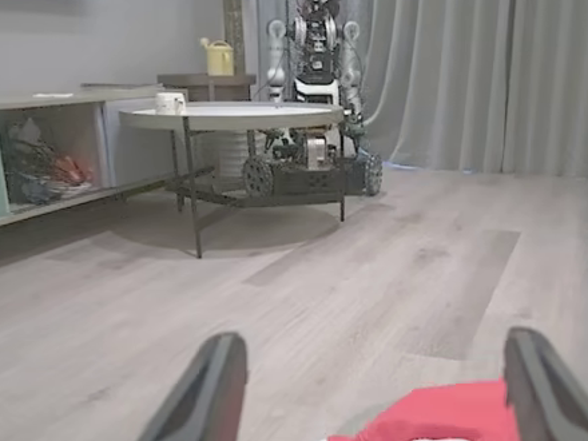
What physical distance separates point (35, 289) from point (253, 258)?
632 millimetres

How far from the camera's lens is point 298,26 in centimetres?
279.8

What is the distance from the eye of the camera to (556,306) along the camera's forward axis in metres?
1.621

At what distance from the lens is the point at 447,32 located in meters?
3.520

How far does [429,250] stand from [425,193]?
0.899 metres

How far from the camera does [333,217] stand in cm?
259.7

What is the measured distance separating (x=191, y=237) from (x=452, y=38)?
1.966 metres

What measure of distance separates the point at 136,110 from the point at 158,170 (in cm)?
32.0

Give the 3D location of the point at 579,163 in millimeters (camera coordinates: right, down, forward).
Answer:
(1506, -303, 3370)

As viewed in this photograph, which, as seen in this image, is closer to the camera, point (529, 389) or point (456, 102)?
point (529, 389)

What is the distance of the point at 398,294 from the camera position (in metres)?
1.768

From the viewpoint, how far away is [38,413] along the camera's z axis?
1.251 metres

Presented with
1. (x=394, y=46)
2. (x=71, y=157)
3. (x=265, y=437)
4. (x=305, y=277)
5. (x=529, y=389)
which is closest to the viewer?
(x=529, y=389)

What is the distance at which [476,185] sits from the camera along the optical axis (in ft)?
10.374

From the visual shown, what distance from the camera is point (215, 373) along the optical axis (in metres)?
0.093

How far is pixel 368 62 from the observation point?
3734 mm

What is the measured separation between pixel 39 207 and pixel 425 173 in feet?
6.565

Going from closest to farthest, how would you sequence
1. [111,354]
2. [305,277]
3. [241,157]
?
[111,354]
[305,277]
[241,157]

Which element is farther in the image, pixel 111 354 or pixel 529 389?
pixel 111 354

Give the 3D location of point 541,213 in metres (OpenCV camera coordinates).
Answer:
(0.997, -0.030, 2.579)

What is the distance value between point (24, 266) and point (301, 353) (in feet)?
3.600

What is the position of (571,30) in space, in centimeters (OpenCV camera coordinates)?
(141.1, -97.8, 327.0)
